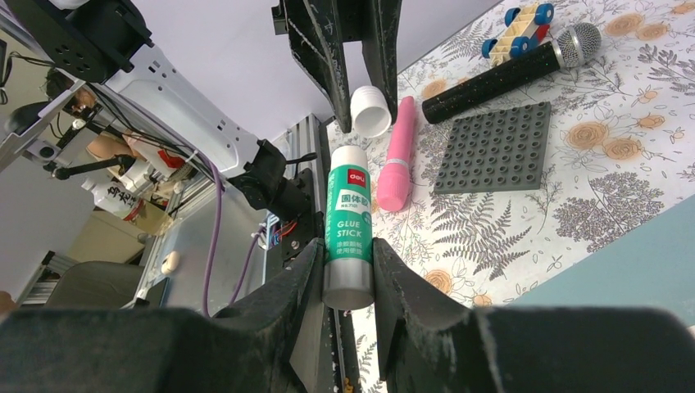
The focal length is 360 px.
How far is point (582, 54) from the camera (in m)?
0.423
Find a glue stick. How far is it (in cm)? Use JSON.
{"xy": [348, 269], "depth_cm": 12.6}
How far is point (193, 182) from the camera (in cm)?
110.2
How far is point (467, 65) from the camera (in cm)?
59.5
